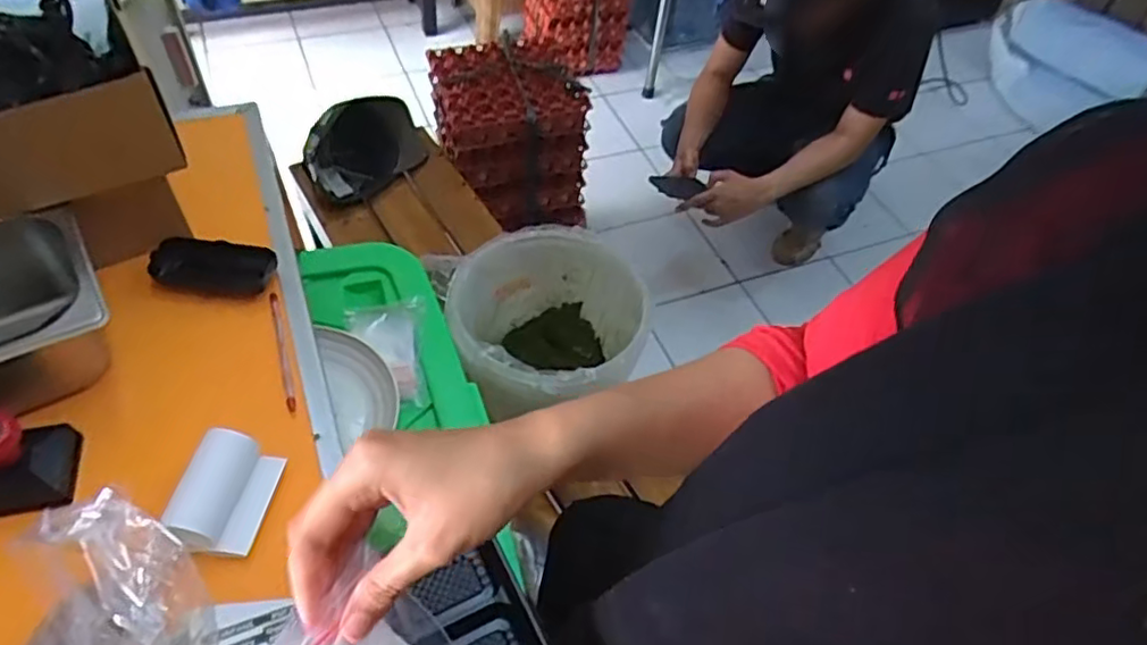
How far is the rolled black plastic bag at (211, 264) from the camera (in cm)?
68.1
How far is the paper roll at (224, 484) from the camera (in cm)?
53.0
